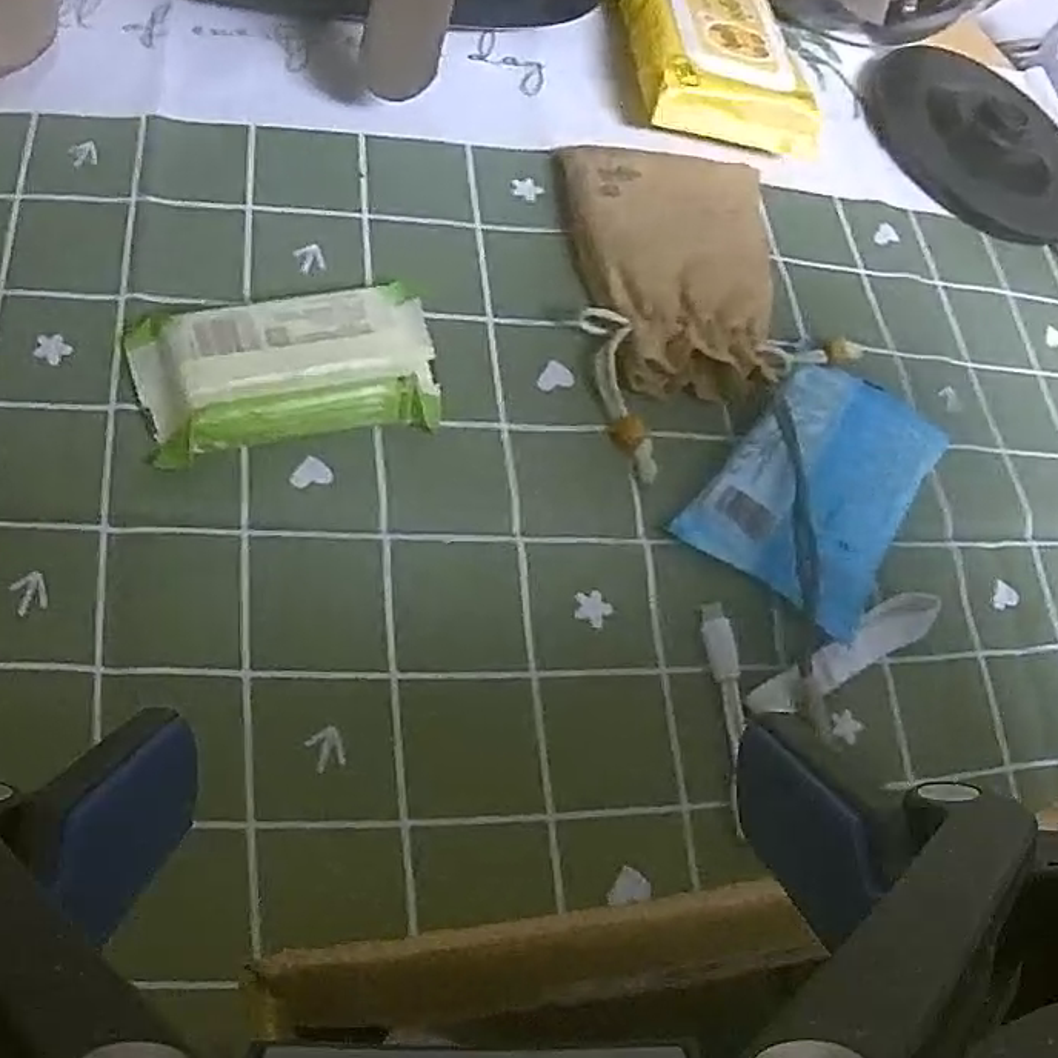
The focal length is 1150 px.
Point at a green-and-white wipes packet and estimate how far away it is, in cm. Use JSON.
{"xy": [283, 372], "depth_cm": 39.2}
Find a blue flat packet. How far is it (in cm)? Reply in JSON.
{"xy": [829, 485], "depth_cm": 43.3}
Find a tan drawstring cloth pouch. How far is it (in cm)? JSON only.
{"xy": [675, 277], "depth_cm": 46.0}
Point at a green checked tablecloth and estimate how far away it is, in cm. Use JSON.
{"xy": [173, 615], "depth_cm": 36.3}
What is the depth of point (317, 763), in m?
0.35
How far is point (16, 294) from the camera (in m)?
0.41
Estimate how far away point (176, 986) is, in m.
0.31
